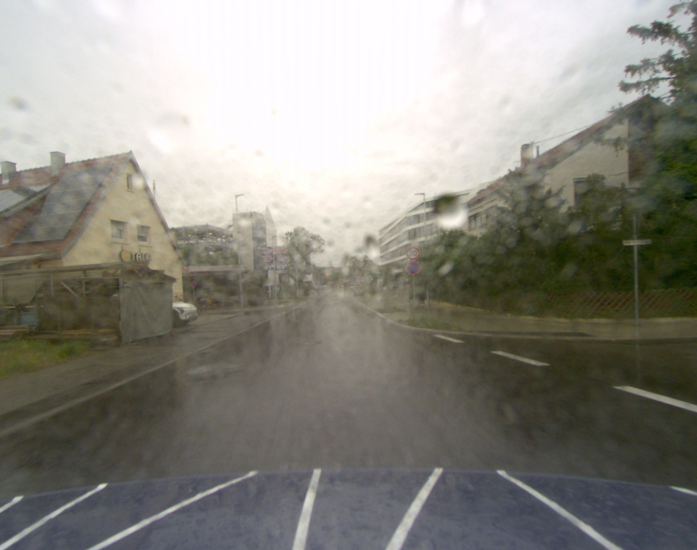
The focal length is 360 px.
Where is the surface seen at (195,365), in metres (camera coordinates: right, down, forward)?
(-3.79, 2.23, 8.40)

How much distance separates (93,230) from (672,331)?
22311 mm

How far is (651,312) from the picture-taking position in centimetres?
1117

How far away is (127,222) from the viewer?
18309 mm

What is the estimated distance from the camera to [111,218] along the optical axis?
17.6 m

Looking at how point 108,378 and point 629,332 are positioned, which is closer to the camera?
point 108,378

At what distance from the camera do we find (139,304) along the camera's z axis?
11068 mm

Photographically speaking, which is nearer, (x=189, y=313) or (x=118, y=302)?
(x=118, y=302)

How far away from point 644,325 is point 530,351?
3197mm

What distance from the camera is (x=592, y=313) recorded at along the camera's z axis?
11554mm

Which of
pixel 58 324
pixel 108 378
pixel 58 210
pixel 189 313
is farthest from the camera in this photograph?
pixel 58 210

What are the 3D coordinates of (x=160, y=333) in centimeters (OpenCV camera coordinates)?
(-669, 206, 1204)

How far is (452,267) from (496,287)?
7.87 ft

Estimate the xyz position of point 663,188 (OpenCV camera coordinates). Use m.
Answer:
(8.80, -2.42, 11.07)

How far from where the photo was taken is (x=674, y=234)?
40.1 ft

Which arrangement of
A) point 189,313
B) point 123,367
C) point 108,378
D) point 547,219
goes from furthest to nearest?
point 189,313 → point 547,219 → point 123,367 → point 108,378

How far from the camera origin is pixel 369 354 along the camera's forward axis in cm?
886

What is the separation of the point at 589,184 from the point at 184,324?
1584 cm

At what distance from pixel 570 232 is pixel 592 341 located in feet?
11.3

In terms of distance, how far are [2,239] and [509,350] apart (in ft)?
76.4

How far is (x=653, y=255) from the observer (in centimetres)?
1237

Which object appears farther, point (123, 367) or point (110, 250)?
point (110, 250)

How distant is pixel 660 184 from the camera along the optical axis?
12.9 metres
